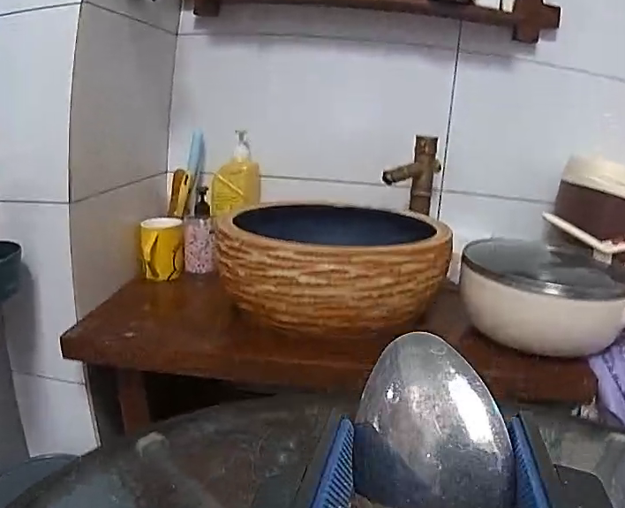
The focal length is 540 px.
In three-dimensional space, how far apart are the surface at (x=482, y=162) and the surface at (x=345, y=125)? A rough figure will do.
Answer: about 29 centimetres
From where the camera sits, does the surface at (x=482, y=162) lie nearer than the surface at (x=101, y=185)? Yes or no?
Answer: no
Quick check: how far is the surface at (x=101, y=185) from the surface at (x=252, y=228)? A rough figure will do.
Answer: about 28 centimetres
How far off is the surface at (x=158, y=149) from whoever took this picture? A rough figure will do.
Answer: about 109 centimetres
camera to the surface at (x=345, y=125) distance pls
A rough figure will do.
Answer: about 109 centimetres
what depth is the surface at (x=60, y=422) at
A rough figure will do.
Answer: about 87 centimetres
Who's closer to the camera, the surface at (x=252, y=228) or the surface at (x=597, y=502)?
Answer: the surface at (x=597, y=502)
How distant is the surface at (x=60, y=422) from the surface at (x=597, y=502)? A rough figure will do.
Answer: about 98 centimetres
